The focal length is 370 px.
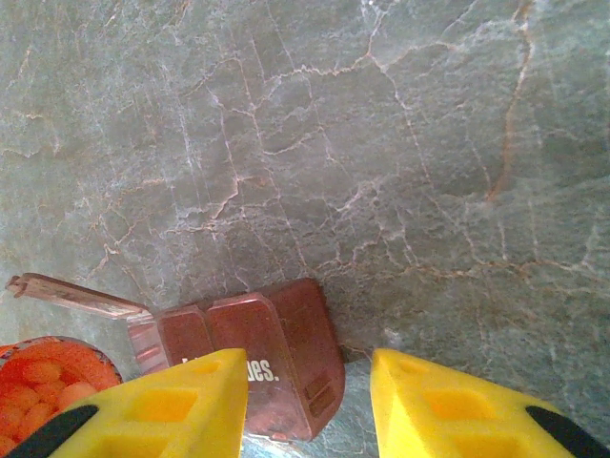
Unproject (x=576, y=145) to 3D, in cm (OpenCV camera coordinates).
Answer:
(4.9, -1.5, 6.8)

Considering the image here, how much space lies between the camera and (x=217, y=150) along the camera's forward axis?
125 millimetres

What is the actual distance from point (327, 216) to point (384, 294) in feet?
0.09

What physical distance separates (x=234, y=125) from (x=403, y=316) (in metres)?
0.08

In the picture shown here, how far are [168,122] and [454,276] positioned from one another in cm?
11.3

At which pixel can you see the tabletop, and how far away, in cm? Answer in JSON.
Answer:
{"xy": [381, 142], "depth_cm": 9.0}

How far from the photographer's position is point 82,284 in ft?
0.71

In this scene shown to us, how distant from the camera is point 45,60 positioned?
191mm

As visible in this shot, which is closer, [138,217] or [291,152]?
[291,152]

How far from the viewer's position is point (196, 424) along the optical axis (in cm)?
5.8

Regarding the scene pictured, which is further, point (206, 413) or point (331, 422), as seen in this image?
point (331, 422)

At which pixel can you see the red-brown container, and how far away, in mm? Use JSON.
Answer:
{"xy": [282, 348], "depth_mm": 94}

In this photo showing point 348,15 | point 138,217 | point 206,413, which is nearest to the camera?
point 206,413

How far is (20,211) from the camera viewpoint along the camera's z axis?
0.26 metres

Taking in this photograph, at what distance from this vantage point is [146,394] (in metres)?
0.07

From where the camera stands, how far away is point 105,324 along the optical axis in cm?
20.7

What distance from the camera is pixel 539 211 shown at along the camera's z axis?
0.240 feet

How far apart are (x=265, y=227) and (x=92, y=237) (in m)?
0.13

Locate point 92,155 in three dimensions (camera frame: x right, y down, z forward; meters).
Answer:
(-0.104, -0.034, 0.179)
